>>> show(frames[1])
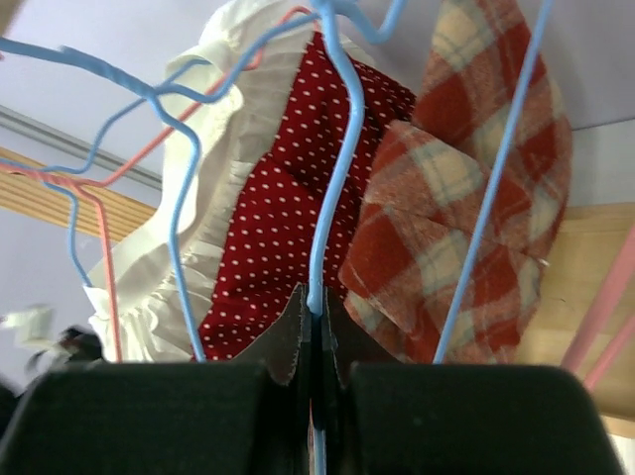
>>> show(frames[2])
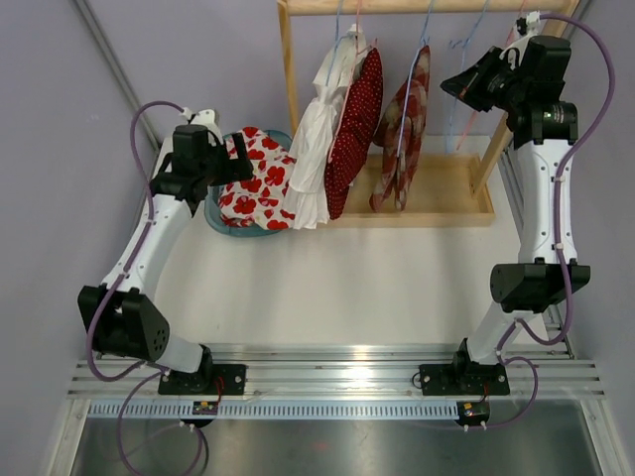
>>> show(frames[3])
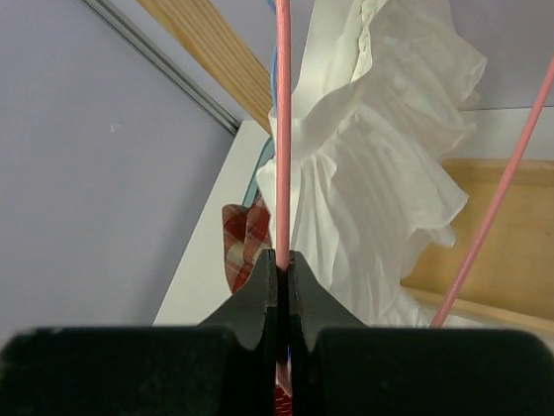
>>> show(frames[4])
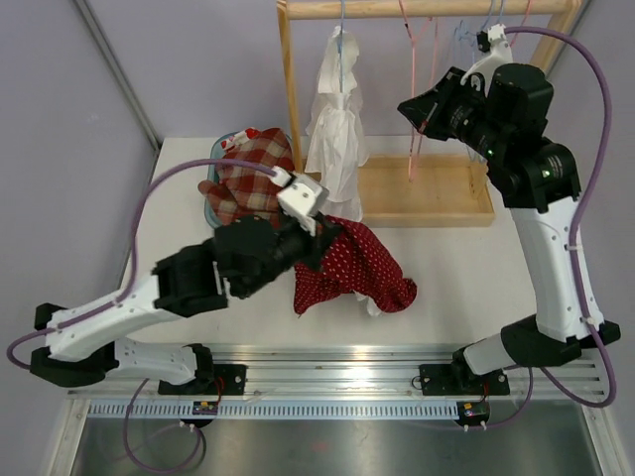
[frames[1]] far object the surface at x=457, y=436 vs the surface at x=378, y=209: surface at x=378, y=209
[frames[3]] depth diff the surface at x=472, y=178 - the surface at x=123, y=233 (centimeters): -25.1
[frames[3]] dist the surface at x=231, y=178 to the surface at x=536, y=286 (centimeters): 68.5
